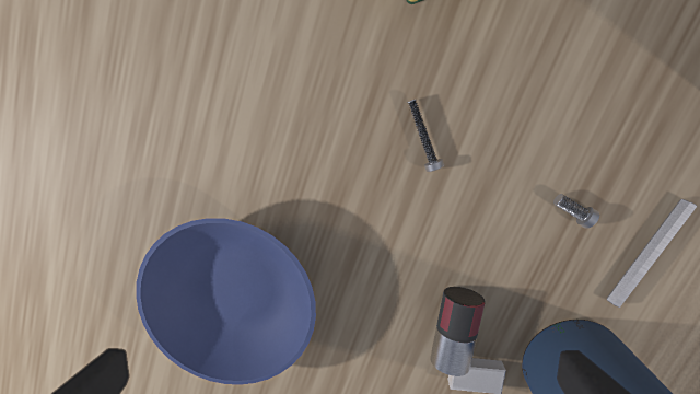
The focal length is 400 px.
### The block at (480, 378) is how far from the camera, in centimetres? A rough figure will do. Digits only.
27

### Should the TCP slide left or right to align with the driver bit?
right

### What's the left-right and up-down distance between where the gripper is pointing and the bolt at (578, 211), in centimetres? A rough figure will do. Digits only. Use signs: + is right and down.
[14, 0]

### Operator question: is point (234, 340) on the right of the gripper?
No

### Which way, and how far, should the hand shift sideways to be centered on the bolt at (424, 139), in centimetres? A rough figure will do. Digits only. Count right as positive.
5

